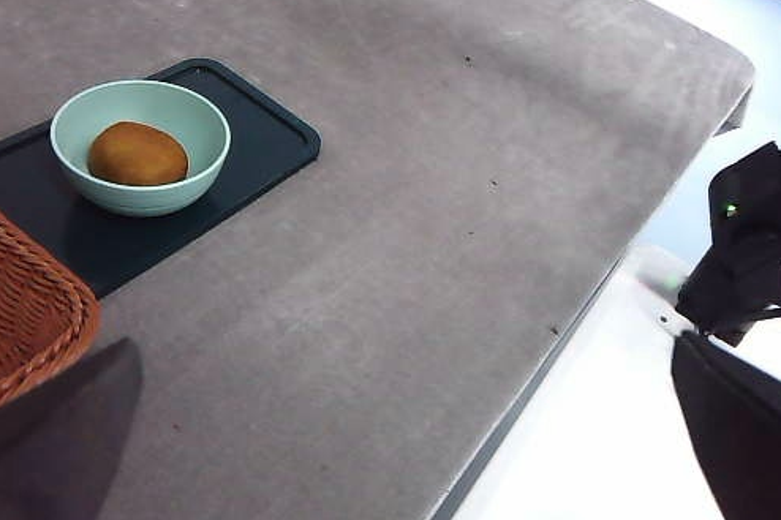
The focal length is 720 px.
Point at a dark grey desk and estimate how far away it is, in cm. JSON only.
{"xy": [415, 89], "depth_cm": 74.0}
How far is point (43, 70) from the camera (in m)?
0.632
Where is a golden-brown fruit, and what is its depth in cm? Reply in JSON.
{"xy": [139, 154], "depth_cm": 51.8}
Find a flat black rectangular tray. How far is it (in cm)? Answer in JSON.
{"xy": [264, 144], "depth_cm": 62.5}
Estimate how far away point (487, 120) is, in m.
0.731
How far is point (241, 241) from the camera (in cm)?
54.7
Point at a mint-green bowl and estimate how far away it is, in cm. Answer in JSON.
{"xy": [146, 199], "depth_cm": 49.6}
